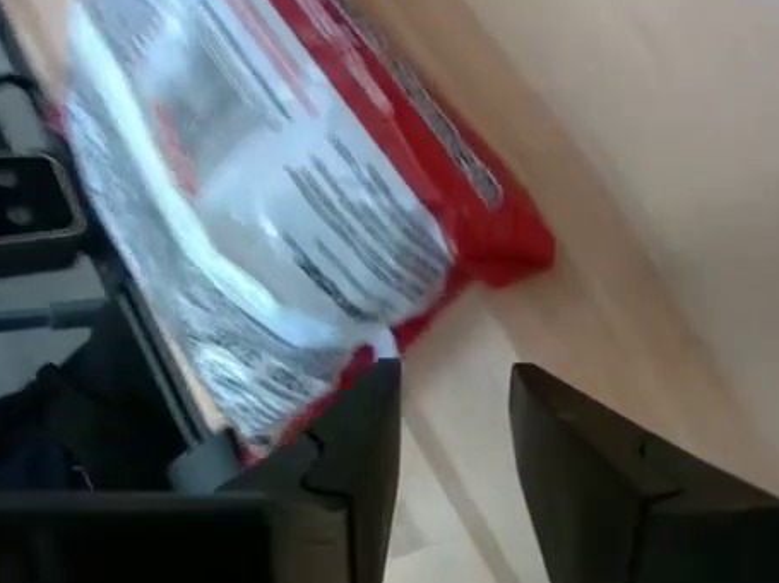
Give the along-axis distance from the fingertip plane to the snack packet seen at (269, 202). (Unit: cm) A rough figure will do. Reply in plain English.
The approach depth from the fingertips to the snack packet seen at (269, 202) is about 2 centimetres.
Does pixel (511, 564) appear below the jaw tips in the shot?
Yes.
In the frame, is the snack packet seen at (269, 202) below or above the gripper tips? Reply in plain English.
The snack packet seen at (269, 202) appears above the gripper tips in the frame.
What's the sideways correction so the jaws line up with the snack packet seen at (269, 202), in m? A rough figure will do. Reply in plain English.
The lateral shift required before the jaws line up with the snack packet seen at (269, 202) is 0.04 metres to the left.
